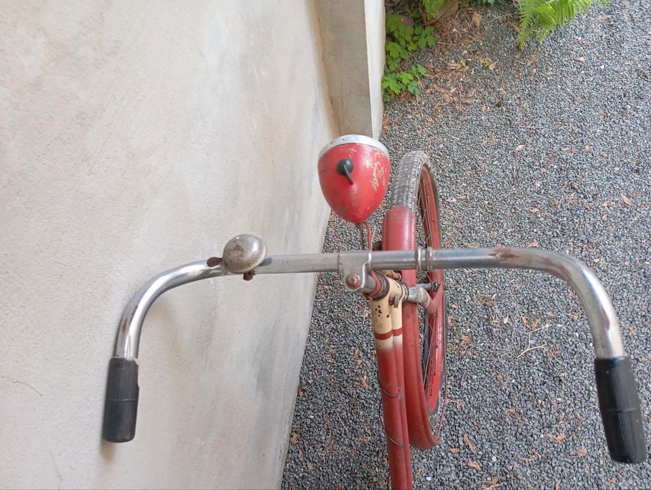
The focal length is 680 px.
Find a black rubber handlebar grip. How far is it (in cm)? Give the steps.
Location: (620, 410)
Edge pixels: (611, 358), (630, 461)
Size in the image = sqrt((630 - 611)^2 + (461 - 358)^2) = 105 px
Physical size ≈ 10.6 cm
Depth = focal length * physical size / size in the image = 680 * 10.6 / 105 = 68.6 cm
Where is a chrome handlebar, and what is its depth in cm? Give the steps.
Location: (360, 280)
Edge pixels: (128, 304), (620, 333)
Size in the image = sqrt((620 - 128)^2 + (333 - 304)^2) = 493 px
Physical size ≈ 54.1 cm
Depth = focal length * physical size / size in the image = 680 * 54.1 / 493 = 74.6 cm
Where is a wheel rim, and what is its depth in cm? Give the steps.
Location: (440, 317)
Edge pixels: (424, 167), (438, 431)
Size in the image = sqrt((438 - 424)^2 + (431 - 167)^2) = 264 px
Physical size ≈ 55.4 cm
Depth = focal length * physical size / size in the image = 680 * 55.4 / 264 = 142.7 cm
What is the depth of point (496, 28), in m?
2.052
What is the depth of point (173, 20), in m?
0.890
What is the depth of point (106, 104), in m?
0.763
